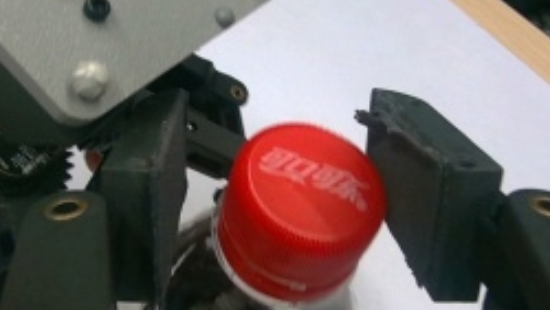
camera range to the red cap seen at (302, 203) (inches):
3.9
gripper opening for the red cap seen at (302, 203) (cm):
3.1
